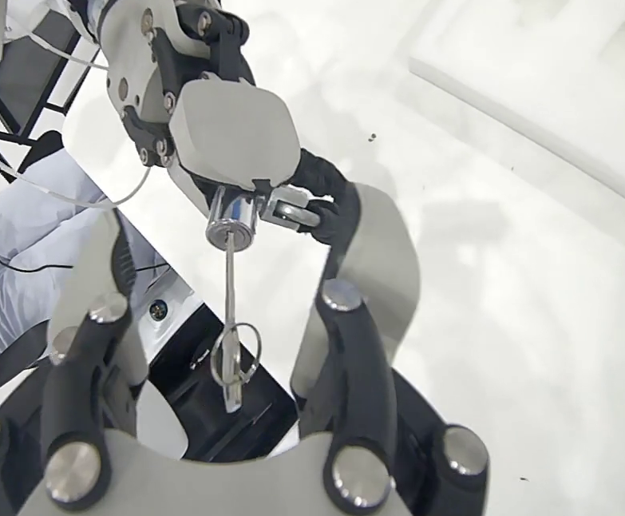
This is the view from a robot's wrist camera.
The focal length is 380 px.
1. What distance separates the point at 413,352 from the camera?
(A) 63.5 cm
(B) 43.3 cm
(B)
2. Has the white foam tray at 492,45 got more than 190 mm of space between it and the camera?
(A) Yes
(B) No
(A)
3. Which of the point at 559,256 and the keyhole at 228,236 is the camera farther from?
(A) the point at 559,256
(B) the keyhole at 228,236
(A)
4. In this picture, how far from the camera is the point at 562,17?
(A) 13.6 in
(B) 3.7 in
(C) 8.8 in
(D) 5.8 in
(A)
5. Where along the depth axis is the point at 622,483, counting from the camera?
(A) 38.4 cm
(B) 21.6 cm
(A)
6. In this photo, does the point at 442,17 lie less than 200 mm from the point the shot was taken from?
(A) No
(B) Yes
(A)
